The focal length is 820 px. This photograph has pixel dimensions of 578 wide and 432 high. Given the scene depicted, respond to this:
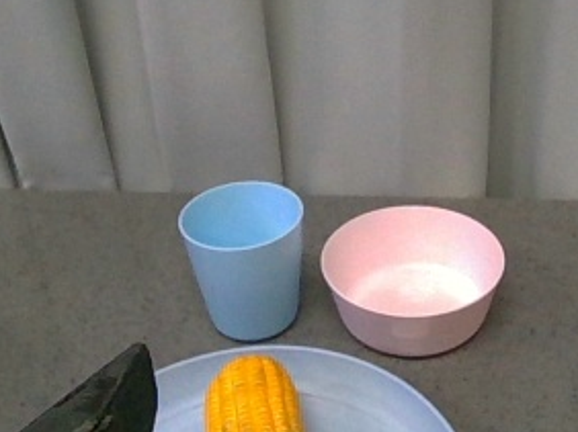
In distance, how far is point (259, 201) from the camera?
551 millimetres

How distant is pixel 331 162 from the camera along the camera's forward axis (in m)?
0.682

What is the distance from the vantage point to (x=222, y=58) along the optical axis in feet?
2.052

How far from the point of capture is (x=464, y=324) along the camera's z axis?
498 mm

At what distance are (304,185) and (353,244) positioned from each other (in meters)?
0.147

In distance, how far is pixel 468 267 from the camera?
558 millimetres

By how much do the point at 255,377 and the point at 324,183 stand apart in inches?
10.97

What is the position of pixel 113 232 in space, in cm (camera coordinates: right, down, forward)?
(-13.5, 1.2, 66.6)

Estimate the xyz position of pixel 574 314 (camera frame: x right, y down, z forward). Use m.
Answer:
(0.192, 0.067, 0.532)

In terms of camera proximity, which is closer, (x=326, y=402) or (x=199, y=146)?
(x=326, y=402)

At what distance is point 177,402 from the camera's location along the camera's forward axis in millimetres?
488

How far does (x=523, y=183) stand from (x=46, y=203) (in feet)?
1.316

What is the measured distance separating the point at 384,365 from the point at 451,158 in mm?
212

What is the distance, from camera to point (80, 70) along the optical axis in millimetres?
668

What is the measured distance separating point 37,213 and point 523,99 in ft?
1.336

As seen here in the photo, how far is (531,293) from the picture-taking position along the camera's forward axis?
1.821 feet

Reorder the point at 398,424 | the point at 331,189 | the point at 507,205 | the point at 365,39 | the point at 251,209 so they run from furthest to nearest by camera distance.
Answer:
the point at 331,189, the point at 507,205, the point at 365,39, the point at 251,209, the point at 398,424

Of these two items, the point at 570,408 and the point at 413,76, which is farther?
the point at 413,76

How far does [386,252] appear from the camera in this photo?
1.903 ft

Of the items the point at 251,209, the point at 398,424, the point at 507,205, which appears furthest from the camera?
the point at 507,205

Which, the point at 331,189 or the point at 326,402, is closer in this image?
the point at 326,402

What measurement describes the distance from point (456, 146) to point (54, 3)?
0.325 m

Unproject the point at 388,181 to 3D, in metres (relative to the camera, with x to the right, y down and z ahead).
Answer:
(0.083, -0.029, 0.674)
